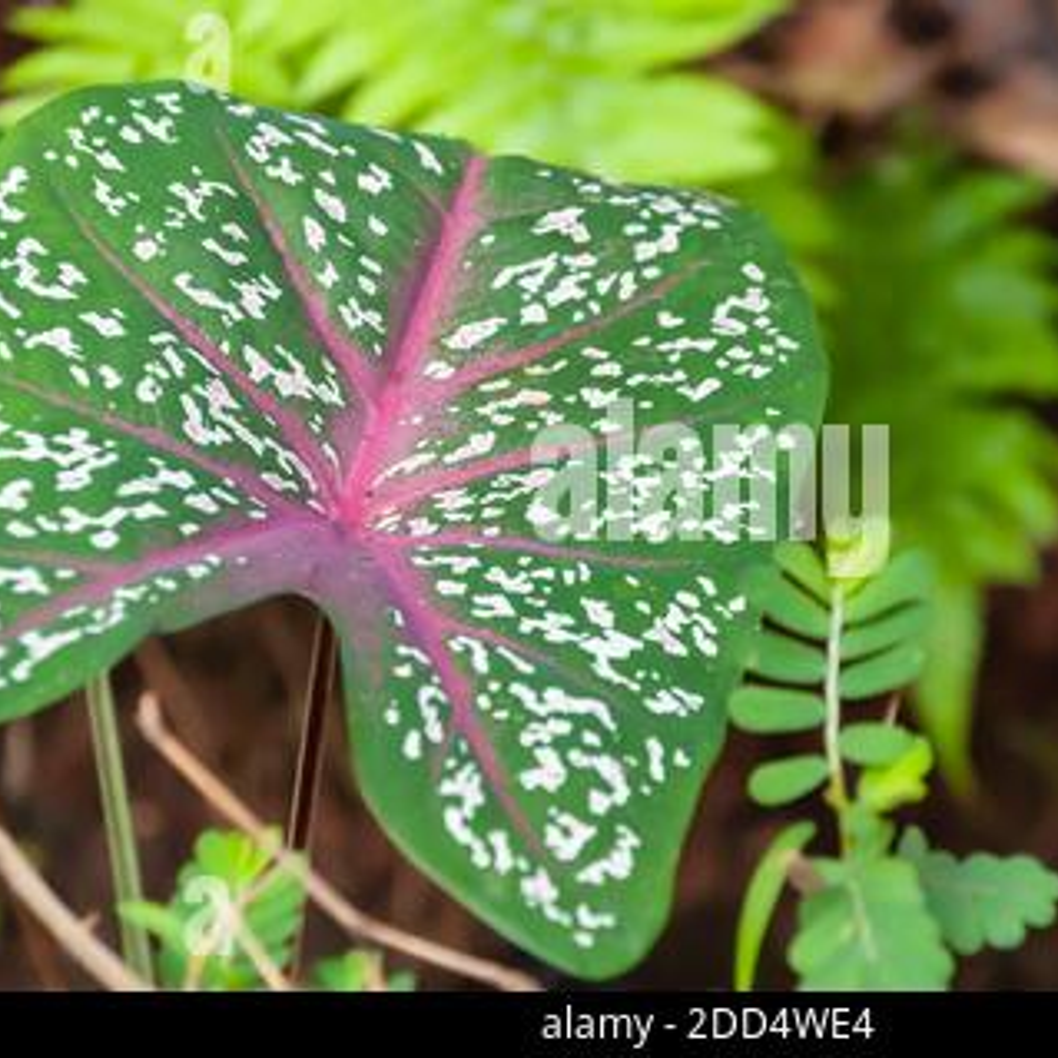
the small green leaflet located at column 983, row 893 camera depth (millimeters) ... 527
the small green leaflet located at column 983, row 893 real width (millimeters) ... 15
the small green leaflet located at column 983, row 893 length (millimeters) ... 25
